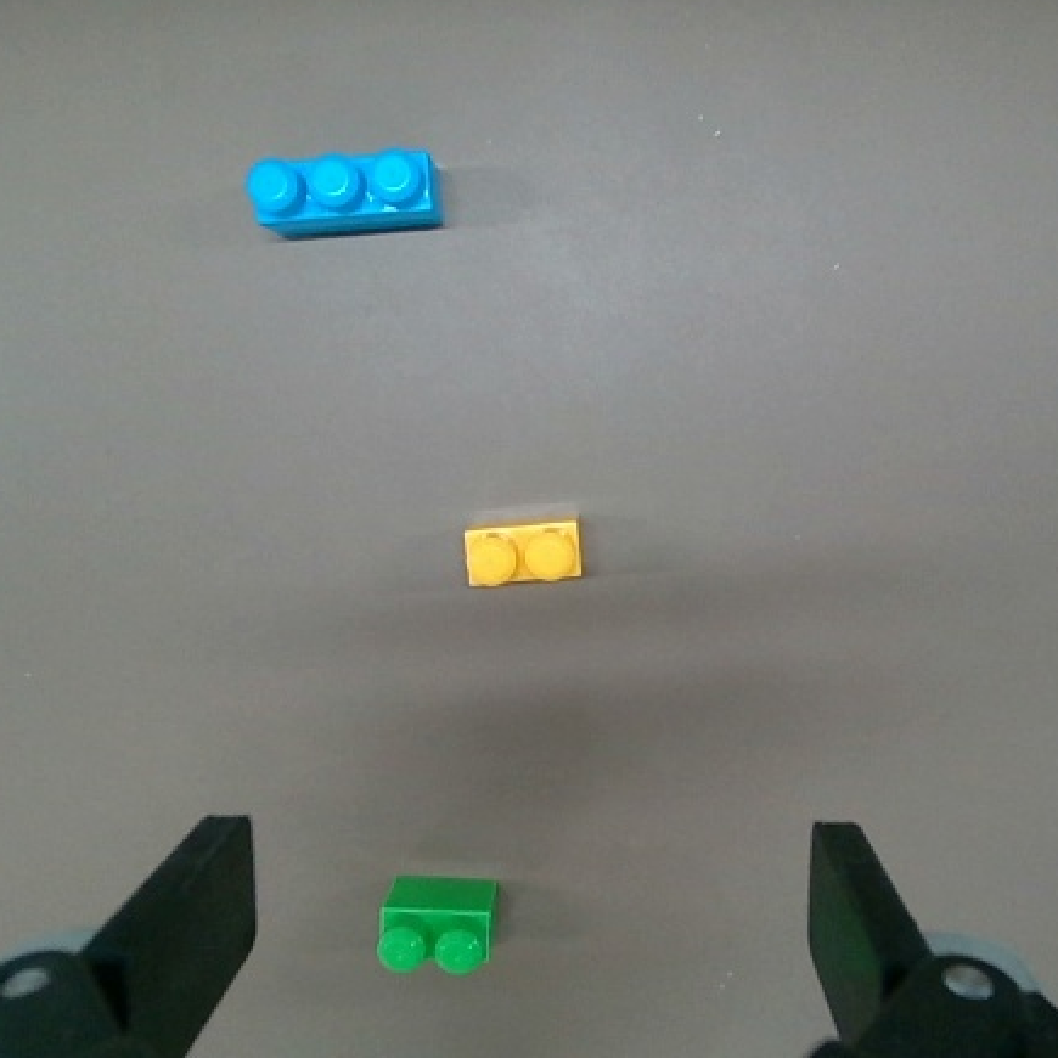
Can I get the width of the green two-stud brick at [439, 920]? approximately 6.5 cm
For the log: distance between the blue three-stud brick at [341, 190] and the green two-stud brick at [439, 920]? approximately 40.6 cm
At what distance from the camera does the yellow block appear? approximately 51.3 cm
